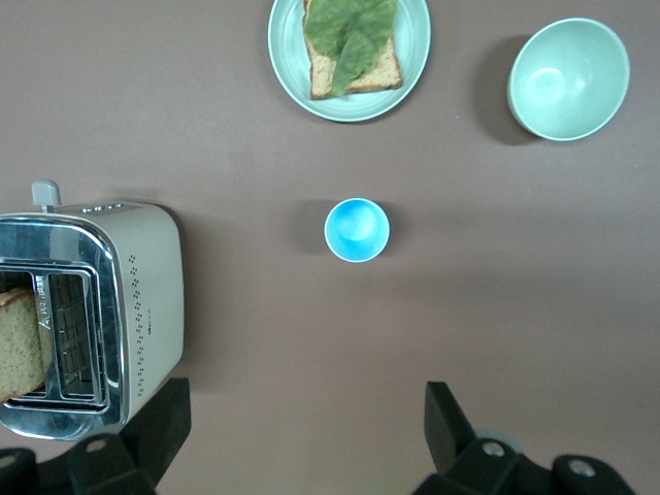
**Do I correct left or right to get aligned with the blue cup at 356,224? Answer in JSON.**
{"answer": "right"}

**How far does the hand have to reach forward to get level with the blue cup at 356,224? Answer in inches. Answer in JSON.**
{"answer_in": 15.5}

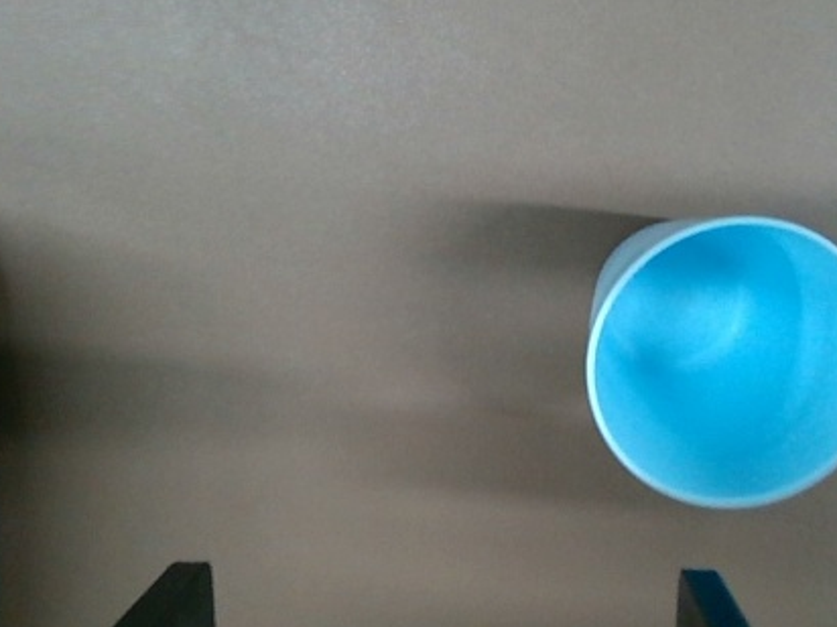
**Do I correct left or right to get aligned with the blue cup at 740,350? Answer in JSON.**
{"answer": "right"}

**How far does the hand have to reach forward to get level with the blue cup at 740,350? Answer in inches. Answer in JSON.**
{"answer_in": 4.5}

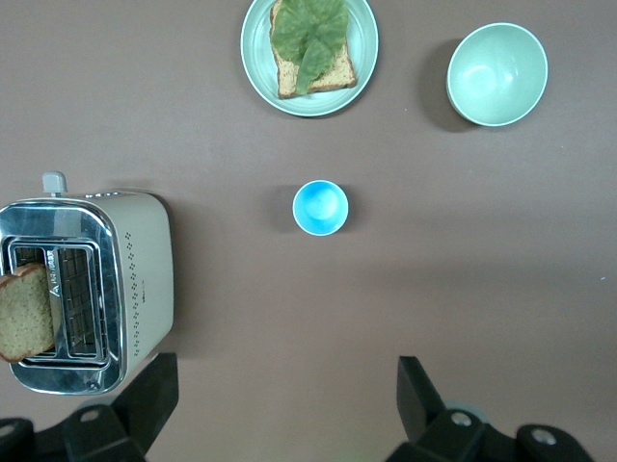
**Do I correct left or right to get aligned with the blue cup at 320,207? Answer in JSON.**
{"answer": "right"}

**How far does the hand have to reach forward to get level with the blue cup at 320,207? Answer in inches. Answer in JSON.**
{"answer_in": 17.1}

